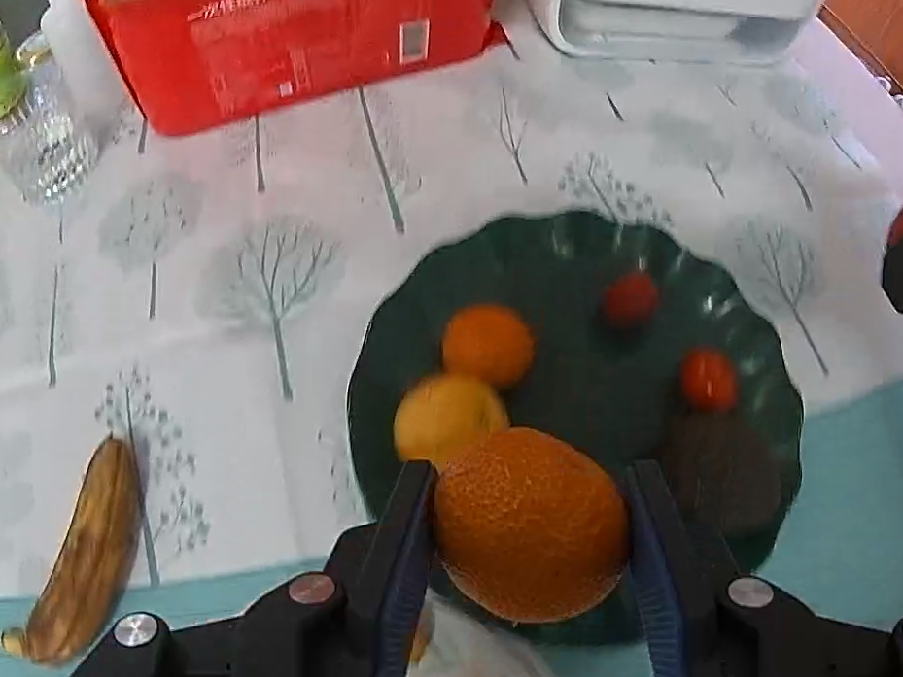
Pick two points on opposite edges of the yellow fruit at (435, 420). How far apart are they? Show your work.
Actual size ≈ 5.3 cm
Endpoints: (393, 444), (493, 388)
Apparent size = sqrt((493 - 393)^2 + (444 - 388)^2) = 115 px
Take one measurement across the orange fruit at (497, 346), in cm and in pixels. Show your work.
Actual size ≈ 4.7 cm
Endpoints: (444, 329), (533, 358)
Apparent size = sqrt((533 - 444)^2 + (358 - 329)^2) = 94 px
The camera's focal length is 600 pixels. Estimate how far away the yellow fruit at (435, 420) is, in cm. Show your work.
Depth = focal length * actual size / apparent size = 600 * 5.3 / 115 = 27.7 cm
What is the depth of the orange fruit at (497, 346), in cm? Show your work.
Depth = focal length * actual size / apparent size = 600 * 4.7 / 94 = 30.0 cm
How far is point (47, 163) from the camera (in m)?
0.341
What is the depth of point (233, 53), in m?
0.339
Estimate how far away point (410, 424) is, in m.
0.261
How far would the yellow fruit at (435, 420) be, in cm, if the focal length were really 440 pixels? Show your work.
Depth = focal length * actual size / apparent size = 440 * 5.3 / 115 = 20.3 cm
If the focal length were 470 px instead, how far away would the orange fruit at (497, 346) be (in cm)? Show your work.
Depth = focal length * actual size / apparent size = 470 * 4.7 / 94 = 23.5 cm
